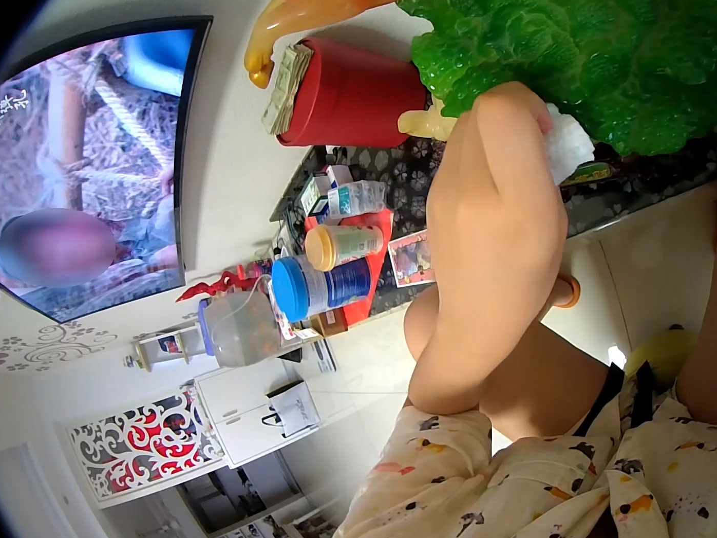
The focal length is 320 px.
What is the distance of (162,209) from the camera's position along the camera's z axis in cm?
61.8

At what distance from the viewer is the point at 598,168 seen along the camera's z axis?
21.2 cm

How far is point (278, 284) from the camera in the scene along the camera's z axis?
62.5 cm

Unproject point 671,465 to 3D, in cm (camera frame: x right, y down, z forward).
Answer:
(25.2, 16.5, 12.3)

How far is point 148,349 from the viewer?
2.025m

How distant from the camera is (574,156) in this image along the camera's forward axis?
0.105 meters

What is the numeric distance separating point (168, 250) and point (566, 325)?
1.105m

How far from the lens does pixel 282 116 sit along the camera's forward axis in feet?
1.389

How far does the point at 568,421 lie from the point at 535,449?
5.69 inches

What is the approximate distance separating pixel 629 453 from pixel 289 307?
573mm

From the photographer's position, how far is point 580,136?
10.1 cm

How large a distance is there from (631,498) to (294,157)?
853 mm

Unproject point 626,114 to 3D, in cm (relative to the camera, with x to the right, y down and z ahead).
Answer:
(12.5, -8.3, 10.0)

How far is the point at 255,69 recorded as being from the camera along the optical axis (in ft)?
0.506

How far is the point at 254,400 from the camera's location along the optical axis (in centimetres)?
220.5

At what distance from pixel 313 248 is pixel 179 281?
0.802 m

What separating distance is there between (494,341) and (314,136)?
0.369 m

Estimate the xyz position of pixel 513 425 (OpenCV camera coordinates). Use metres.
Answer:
(0.200, 0.211, 0.349)
